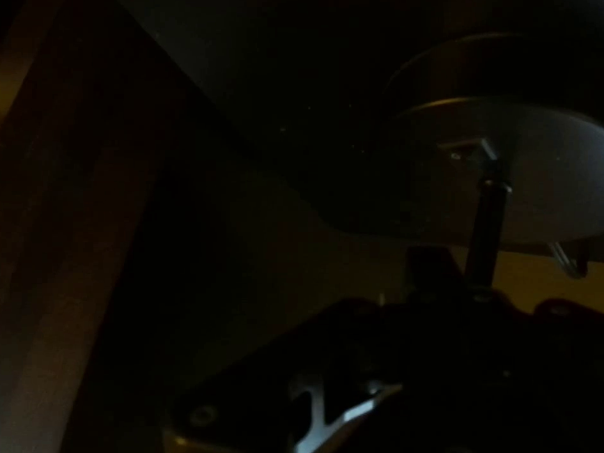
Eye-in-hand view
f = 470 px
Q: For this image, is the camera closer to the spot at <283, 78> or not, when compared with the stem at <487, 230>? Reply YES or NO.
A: NO
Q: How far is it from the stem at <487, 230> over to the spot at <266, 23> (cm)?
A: Close to 12.8cm.
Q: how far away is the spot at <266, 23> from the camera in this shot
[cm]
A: Maybe 20.5cm.
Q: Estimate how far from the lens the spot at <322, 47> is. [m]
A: Close to 0.207m.
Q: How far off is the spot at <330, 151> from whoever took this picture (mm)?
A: 294mm from the camera.
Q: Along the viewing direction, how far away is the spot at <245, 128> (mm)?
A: Depth: 303mm.
